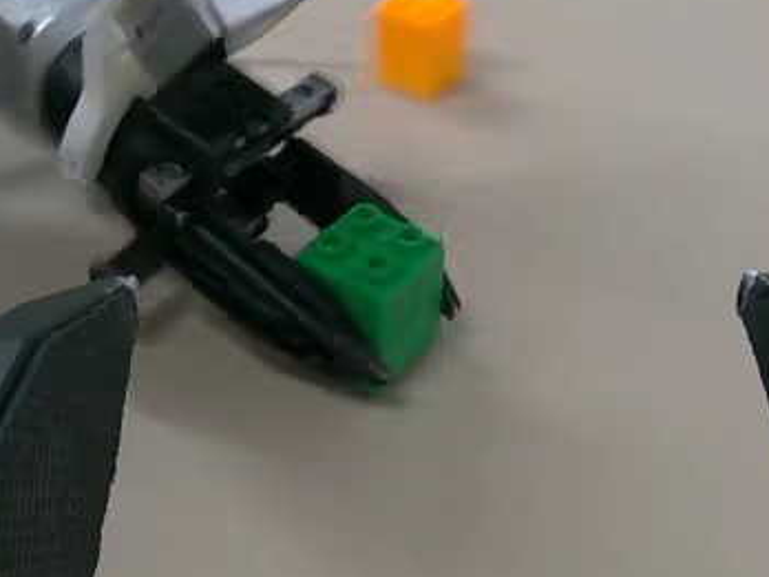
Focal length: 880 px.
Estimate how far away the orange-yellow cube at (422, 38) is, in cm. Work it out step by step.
Real size ~ 3.8 cm
Opposite edges: (374, 38), (465, 38)
Size in pixels = 465 - 374 = 91 px
Distance from the camera = focal length * real size / size in pixels = 880 * 3.8 / 91 = 36.7 cm
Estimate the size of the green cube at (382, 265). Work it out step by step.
Real size ~ 4.2 cm
Opposite edges: (342, 220), (436, 328)
Size in pixels = sqrt((436 - 342)**2 + (328 - 220)**2) = 143 px
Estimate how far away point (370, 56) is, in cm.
40.5
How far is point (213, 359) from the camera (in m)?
0.252
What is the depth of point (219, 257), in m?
0.235
